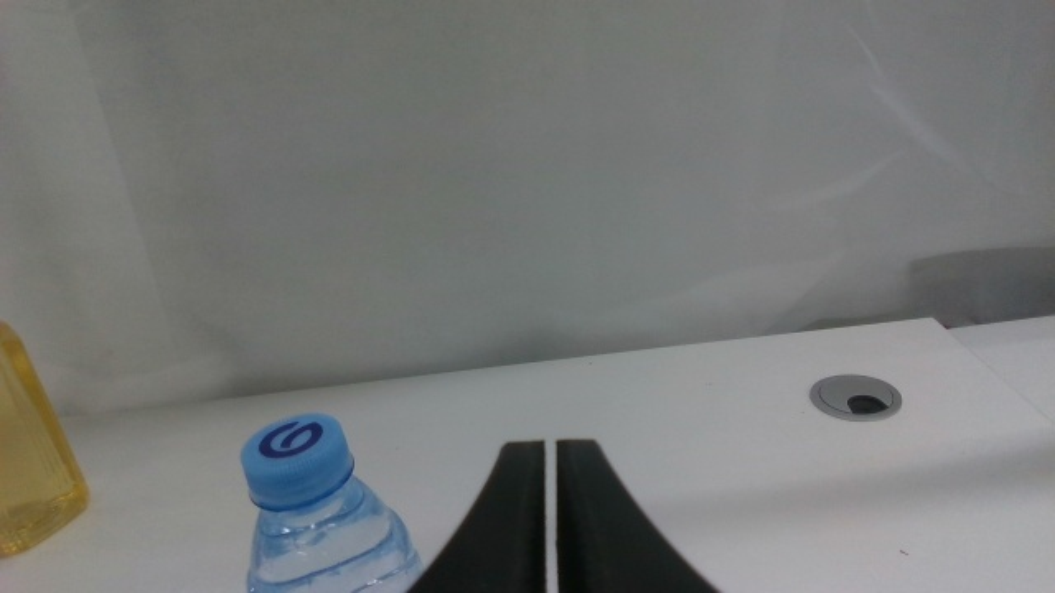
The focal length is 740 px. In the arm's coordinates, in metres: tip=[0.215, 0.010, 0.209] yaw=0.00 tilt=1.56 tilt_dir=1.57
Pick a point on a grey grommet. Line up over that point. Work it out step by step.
Grey grommet: at (858, 396)
Where the gripper would land: below the picture
Offset right in the picture: about 0.190 m
Offset up in the picture: about 0.339 m
Picture right, in the arm's axes = (cos(yaw), sin(yaw)) = (cos(0.00), sin(0.00)) = (1.000, 0.000)
Picture up, in the arm's axes = (-sin(yaw), cos(yaw)) = (0.000, 1.000)
Move = offset right * picture right + offset up * picture up = 0.190 * (1.000, 0.000) + 0.339 * (0.000, 1.000) = (0.190, 0.339) m
Target = tip + move = (0.215, 0.010) + (0.190, 0.339) = (0.405, 0.349) m
Distance to move = sqrt(0.190^2 + 0.339^2) = 0.389 m
Lined up already (within 0.02 m)? 0.389 >= 0.02, so no
